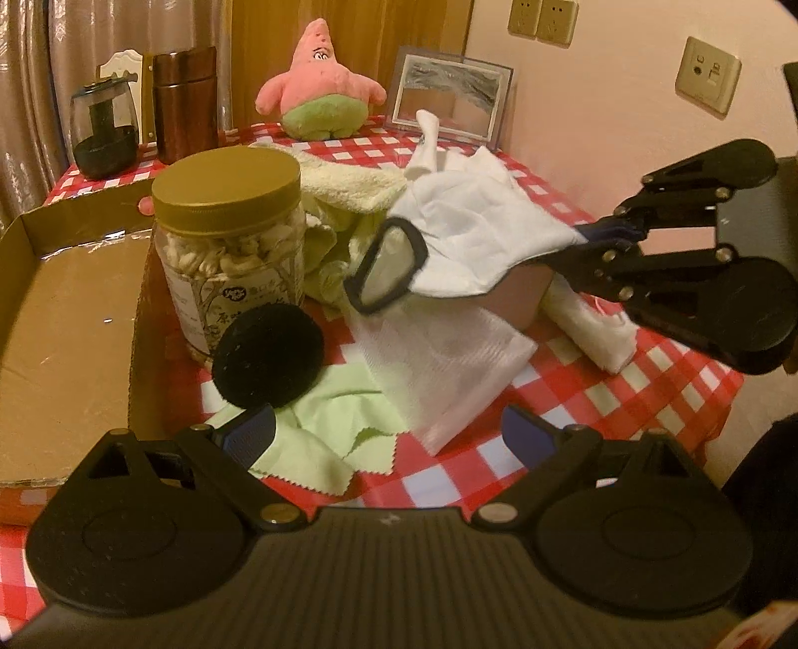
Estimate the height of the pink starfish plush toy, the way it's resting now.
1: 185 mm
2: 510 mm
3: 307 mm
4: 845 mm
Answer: 1
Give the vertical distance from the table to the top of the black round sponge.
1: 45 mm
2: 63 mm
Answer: 2
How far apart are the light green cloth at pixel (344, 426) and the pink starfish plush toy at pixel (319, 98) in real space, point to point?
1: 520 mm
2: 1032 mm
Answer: 1
